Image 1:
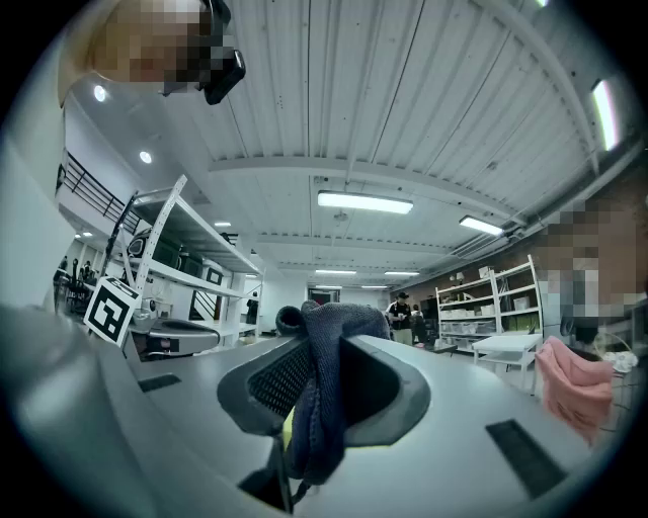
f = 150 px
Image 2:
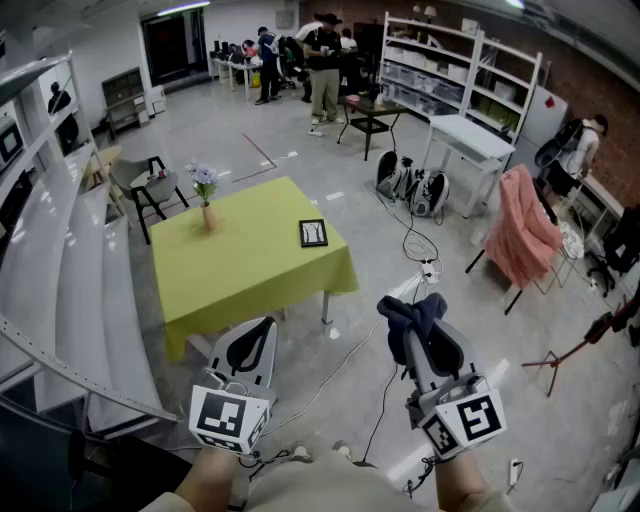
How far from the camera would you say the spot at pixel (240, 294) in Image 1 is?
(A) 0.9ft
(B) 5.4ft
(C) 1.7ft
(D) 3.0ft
(B)
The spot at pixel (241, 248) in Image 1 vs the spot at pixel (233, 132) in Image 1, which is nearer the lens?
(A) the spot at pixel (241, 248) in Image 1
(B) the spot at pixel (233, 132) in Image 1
(B)
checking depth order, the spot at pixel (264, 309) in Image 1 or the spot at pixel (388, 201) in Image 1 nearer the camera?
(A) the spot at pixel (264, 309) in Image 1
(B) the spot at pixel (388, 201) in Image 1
(B)
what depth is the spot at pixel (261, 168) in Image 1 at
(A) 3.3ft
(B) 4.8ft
(B)
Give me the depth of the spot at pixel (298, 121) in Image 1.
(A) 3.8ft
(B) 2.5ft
(A)
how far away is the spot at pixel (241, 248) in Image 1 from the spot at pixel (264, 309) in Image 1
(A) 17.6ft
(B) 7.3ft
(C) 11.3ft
(C)
